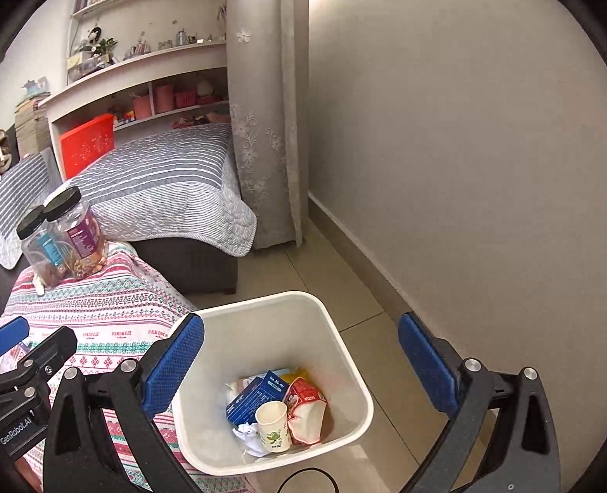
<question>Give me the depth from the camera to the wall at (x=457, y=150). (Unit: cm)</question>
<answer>34.1</answer>
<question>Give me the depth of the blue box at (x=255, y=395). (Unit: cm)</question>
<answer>38.1</answer>
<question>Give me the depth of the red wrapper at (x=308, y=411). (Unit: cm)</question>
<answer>33.5</answer>
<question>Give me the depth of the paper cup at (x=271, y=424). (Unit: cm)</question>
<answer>30.6</answer>
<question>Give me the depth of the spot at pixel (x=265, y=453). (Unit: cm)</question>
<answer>31.3</answer>
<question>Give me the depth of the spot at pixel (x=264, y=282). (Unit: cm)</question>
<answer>71.0</answer>
